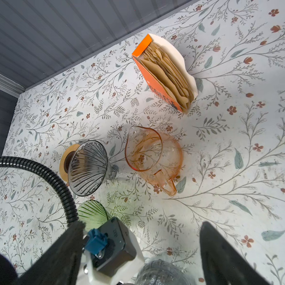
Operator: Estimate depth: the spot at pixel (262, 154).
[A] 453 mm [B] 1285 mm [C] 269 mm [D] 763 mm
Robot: C
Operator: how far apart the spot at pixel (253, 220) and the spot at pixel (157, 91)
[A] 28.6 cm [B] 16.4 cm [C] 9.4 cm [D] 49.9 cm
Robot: A
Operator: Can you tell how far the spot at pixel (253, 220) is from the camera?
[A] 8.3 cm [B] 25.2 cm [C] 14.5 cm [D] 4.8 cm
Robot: B
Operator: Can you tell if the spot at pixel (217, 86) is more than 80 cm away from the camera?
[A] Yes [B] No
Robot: B
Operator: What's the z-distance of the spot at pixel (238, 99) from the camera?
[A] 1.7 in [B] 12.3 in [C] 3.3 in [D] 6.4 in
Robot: B
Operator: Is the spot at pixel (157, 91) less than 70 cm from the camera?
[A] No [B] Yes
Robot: B
